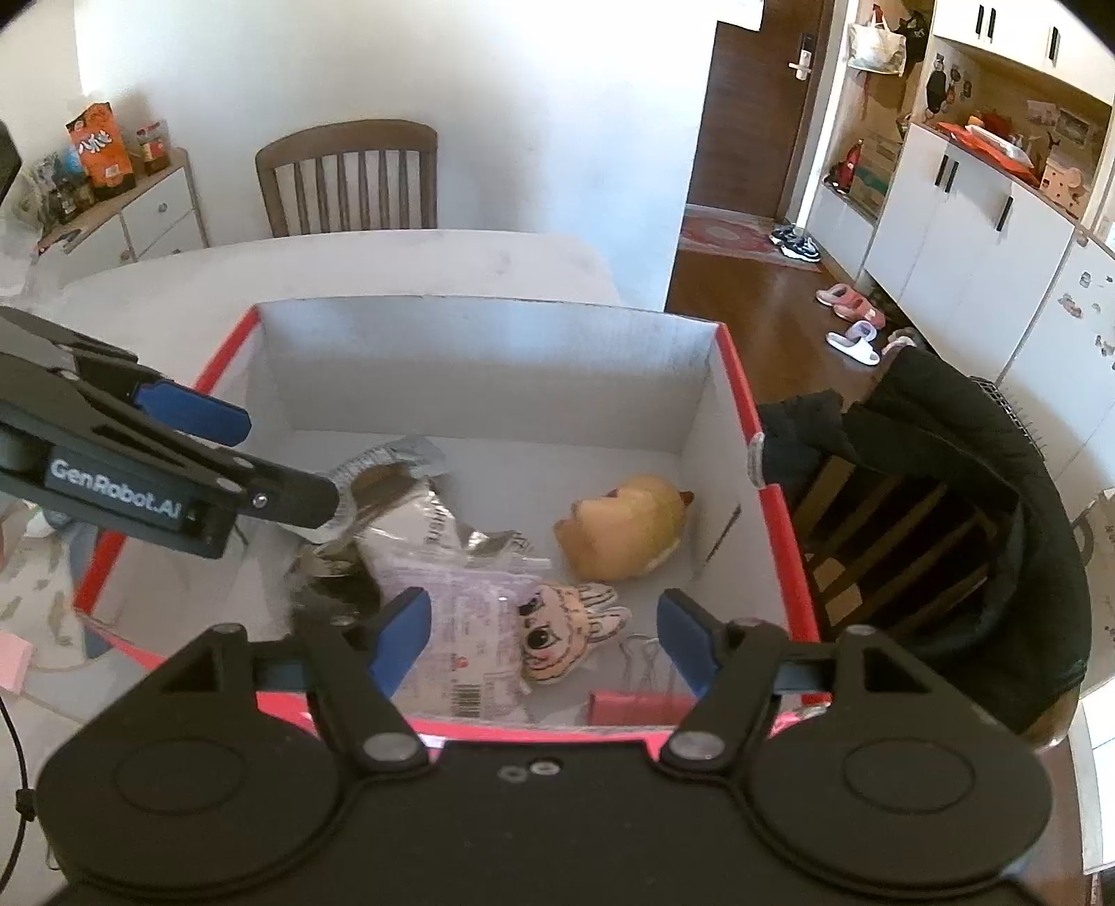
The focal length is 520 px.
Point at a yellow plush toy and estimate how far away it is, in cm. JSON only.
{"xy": [617, 536], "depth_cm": 25.2}
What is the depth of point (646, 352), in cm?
28.8
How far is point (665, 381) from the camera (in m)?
0.301
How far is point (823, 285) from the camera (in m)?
2.180
